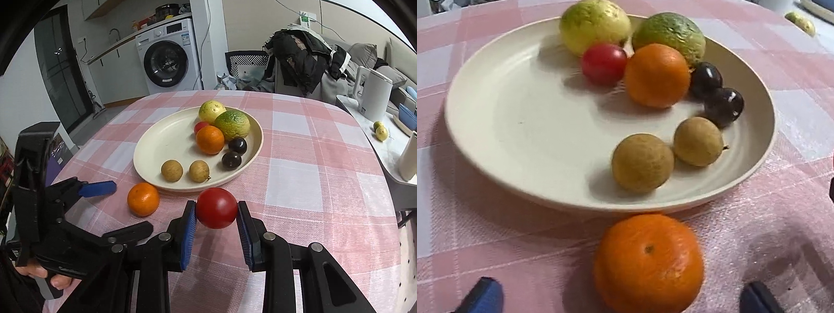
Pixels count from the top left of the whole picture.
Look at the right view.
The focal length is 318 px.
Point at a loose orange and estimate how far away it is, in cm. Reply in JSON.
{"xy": [647, 265], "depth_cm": 10.3}
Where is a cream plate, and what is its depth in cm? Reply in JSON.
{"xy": [524, 126], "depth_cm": 17.8}
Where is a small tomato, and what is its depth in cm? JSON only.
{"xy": [603, 63], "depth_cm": 19.1}
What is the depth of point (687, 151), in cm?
15.7
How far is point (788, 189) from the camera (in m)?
0.168
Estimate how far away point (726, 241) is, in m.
0.144
